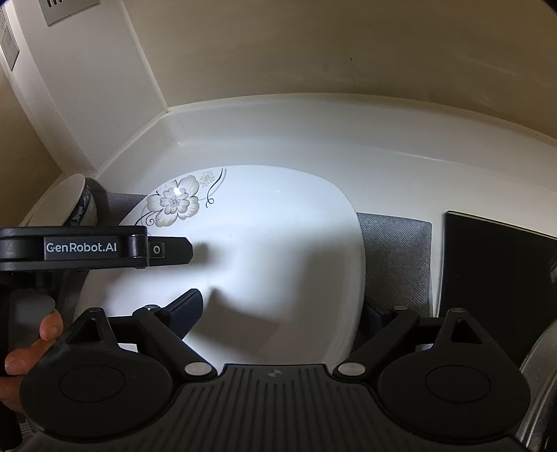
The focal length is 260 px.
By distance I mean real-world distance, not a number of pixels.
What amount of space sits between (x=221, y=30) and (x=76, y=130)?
20.1cm

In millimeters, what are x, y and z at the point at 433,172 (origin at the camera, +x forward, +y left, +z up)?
(207, -146, 57)

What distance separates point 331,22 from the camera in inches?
6.78

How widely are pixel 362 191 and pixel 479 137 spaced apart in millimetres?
134

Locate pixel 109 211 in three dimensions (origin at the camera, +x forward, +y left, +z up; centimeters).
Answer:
(26.1, 19.7, 2.6)

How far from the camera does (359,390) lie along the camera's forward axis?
4.9cm

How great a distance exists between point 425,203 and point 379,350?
6.52 inches

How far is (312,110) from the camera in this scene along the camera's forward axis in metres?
0.247

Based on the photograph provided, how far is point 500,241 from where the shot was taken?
0.147 m

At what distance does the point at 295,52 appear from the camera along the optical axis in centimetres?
21.1

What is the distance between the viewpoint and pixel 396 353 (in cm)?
6.7

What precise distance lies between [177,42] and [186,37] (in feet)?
0.055

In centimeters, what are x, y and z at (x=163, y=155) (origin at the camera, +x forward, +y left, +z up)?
(34.1, 16.5, 11.3)

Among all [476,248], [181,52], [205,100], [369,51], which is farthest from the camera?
[205,100]

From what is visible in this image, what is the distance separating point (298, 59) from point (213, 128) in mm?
151

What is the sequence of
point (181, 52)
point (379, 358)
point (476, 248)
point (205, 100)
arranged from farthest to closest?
point (205, 100) → point (181, 52) → point (476, 248) → point (379, 358)

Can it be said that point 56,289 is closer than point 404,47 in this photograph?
No

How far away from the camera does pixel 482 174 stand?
19.1cm

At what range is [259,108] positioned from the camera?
272 mm

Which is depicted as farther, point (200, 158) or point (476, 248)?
point (200, 158)

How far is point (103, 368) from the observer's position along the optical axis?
49mm

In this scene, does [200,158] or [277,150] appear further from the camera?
[200,158]

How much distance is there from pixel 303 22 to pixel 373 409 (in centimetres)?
26.9
